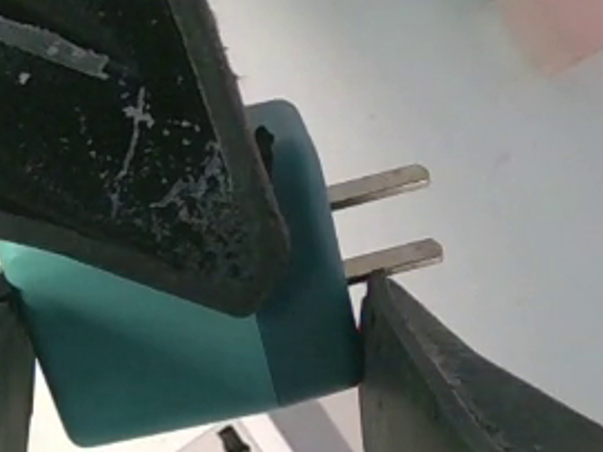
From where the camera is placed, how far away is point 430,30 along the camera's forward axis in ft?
1.076

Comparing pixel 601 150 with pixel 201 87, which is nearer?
pixel 201 87

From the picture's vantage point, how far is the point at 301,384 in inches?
5.41

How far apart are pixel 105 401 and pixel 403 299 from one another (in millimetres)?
45

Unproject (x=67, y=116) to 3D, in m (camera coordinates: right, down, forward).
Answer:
(-0.027, -0.012, 0.107)

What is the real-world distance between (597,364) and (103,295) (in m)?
0.224

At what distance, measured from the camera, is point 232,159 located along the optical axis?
11.4 cm

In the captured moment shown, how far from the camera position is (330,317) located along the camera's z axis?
5.39 inches

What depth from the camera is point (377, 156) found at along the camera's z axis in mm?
321

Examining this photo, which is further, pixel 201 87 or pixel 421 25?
pixel 421 25

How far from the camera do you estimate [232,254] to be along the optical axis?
119 mm

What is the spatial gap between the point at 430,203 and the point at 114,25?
226 millimetres

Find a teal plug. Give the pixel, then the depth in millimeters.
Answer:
(172, 330), 133 millimeters

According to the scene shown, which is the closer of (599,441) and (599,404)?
(599,441)

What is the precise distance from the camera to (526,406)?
98mm

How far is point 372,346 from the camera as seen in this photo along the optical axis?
0.136 meters

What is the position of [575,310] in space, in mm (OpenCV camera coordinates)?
(87, 27, 318)
